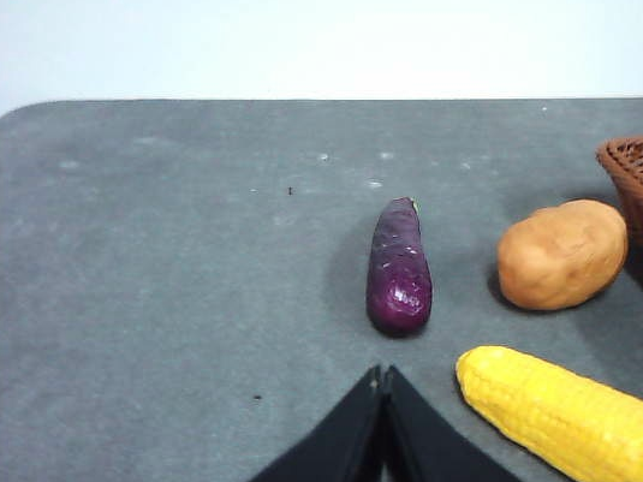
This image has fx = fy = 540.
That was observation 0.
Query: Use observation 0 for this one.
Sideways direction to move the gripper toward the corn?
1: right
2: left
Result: 1
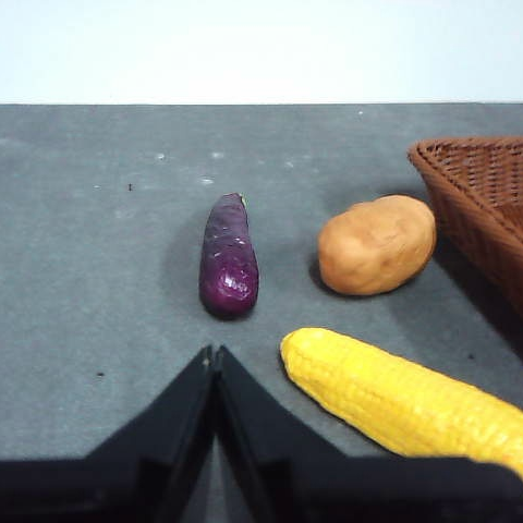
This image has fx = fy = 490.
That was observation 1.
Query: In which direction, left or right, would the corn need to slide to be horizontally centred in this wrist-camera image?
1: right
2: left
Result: 2
